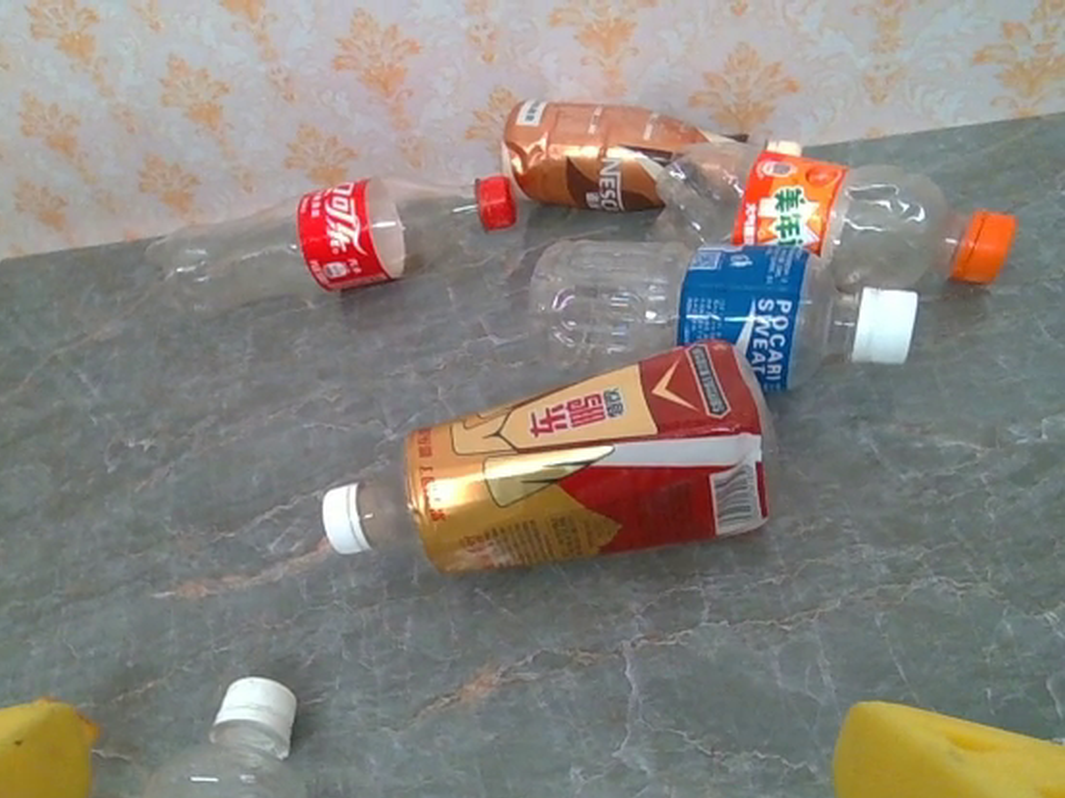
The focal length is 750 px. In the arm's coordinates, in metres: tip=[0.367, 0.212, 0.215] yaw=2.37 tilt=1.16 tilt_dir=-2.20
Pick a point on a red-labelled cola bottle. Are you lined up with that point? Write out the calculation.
Red-labelled cola bottle: pixel (345, 231)
Going straight down, the gripper lands: below the image
Error right in the image ~ -0.115 m
Error up in the image ~ 0.352 m
Image right, in the arm's axes = (cos(yaw), sin(yaw)) = (cos(2.37), sin(2.37)) = (-0.717, 0.697)
Image up, in the arm's axes = (-sin(yaw), cos(yaw)) = (-0.697, -0.717)
Move = error right * image right + error up * image up = -0.115 * (-0.717, 0.697) + 0.352 * (-0.697, -0.717) = (-0.163, -0.333) m
Target = tip + move = (0.367, 0.212) + (-0.163, -0.333) = (0.204, -0.121) m
Length of the move = sqrt((-0.163)**2 + (-0.333)**2) = 0.371 m
Lined up (within 0.02 m)? 0.371 >= 0.02, so no
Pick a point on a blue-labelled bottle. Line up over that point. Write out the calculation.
Blue-labelled bottle: pixel (739, 310)
Going straight down, the gripper lands: below the image
Error right in the image ~ 0.076 m
Error up in the image ~ 0.209 m
Image right, in the arm's axes = (cos(yaw), sin(yaw)) = (cos(2.37), sin(2.37)) = (-0.717, 0.697)
Image up, in the arm's axes = (-sin(yaw), cos(yaw)) = (-0.697, -0.717)
Move = error right * image right + error up * image up = 0.076 * (-0.717, 0.697) + 0.209 * (-0.697, -0.717) = (-0.200, -0.097) m
Target = tip + move = (0.367, 0.212) + (-0.200, -0.097) = (0.167, 0.115) m
Length of the move = sqrt((-0.200)**2 + (-0.097)**2) = 0.222 m
Lined up to begin with (within 0.02 m)? 0.222 >= 0.02, so no
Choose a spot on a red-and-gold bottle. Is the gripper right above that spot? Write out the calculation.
Red-and-gold bottle: pixel (594, 464)
Going straight down, the gripper lands: below the image
Error right in the image ~ 0.009 m
Error up in the image ~ 0.143 m
Image right, in the arm's axes = (cos(yaw), sin(yaw)) = (cos(2.37), sin(2.37)) = (-0.717, 0.697)
Image up, in the arm's axes = (-sin(yaw), cos(yaw)) = (-0.697, -0.717)
Move = error right * image right + error up * image up = 0.009 * (-0.717, 0.697) + 0.143 * (-0.697, -0.717) = (-0.106, -0.096) m
Target = tip + move = (0.367, 0.212) + (-0.106, -0.096) = (0.261, 0.116) m
Length of the move = sqrt((-0.106)**2 + (-0.096)**2) = 0.143 m
Lined up (within 0.02 m)? 0.143 >= 0.02, so no
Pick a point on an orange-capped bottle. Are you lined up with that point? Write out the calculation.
Orange-capped bottle: pixel (854, 202)
Going straight down, the gripper lands: below the image
Error right in the image ~ 0.139 m
Error up in the image ~ 0.268 m
Image right, in the arm's axes = (cos(yaw), sin(yaw)) = (cos(2.37), sin(2.37)) = (-0.717, 0.697)
Image up, in the arm's axes = (-sin(yaw), cos(yaw)) = (-0.697, -0.717)
Move = error right * image right + error up * image up = 0.139 * (-0.717, 0.697) + 0.268 * (-0.697, -0.717) = (-0.286, -0.095) m
Target = tip + move = (0.367, 0.212) + (-0.286, -0.095) = (0.081, 0.117) m
Length of the move = sqrt((-0.286)**2 + (-0.095)**2) = 0.301 m
Lined up (within 0.02 m)? 0.301 >= 0.02, so no
